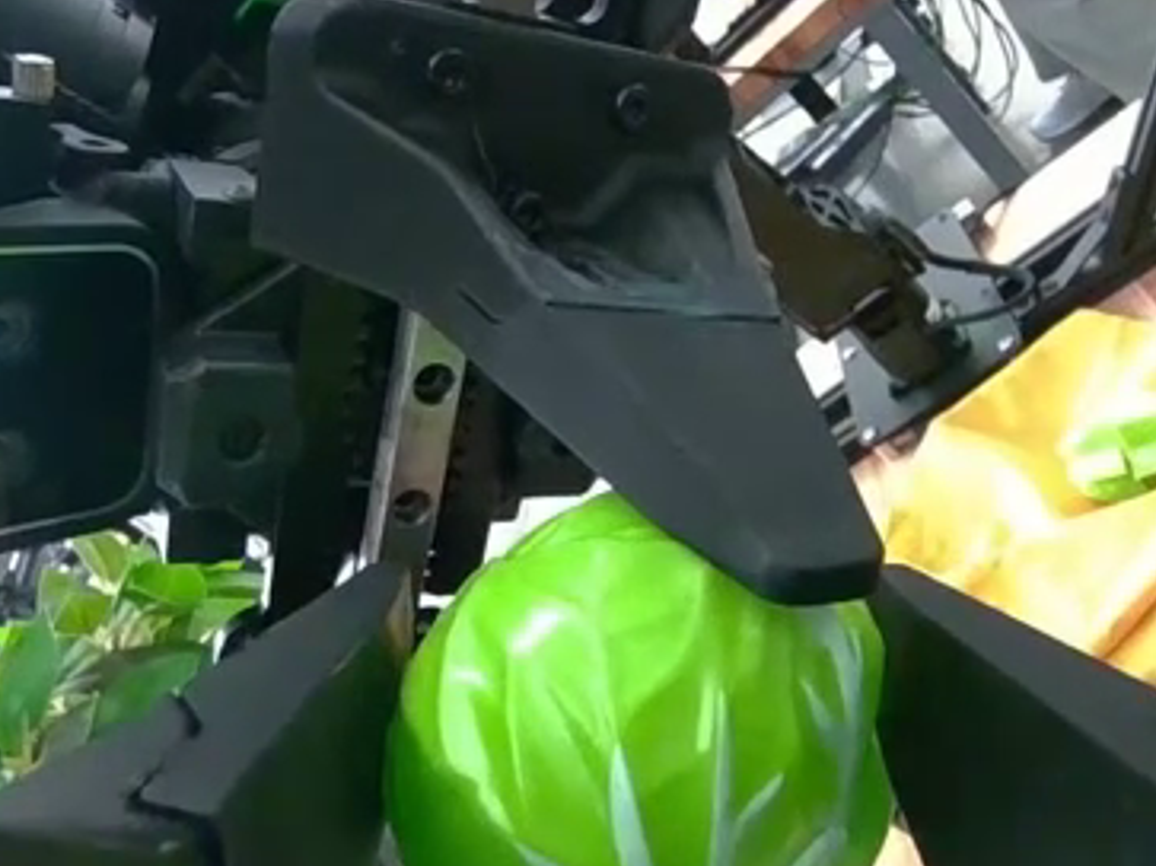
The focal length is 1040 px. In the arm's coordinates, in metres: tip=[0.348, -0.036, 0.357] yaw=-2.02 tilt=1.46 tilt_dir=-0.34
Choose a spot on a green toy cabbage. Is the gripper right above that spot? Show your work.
Green toy cabbage: pixel (638, 784)
Where the gripper would land: below the image
Error right in the image ≈ 0.003 m
Error up in the image ≈ -0.031 m (measured in the arm's xy plane; from this camera angle, the point appears above the landing spot)
Image right, in the arm's axes = (cos(yaw), sin(yaw)) = (cos(-2.02), sin(-2.02)) = (-0.434, -0.901)
Image up, in the arm's axes = (-sin(yaw), cos(yaw)) = (0.901, -0.434)
Move = error right · image right + error up · image up = 0.003 · (-0.434, -0.901) + (-0.031) · (0.901, -0.434) = (-0.029, 0.011) m
Goal = tip + move = (0.348, -0.036) + (-0.029, 0.011) = (0.319, -0.025) m
Length of the move = √((-0.029)² + 0.011²) = 0.031 m
Lined up (within 0.02 m)? 0.031 ≥ 0.02, so no
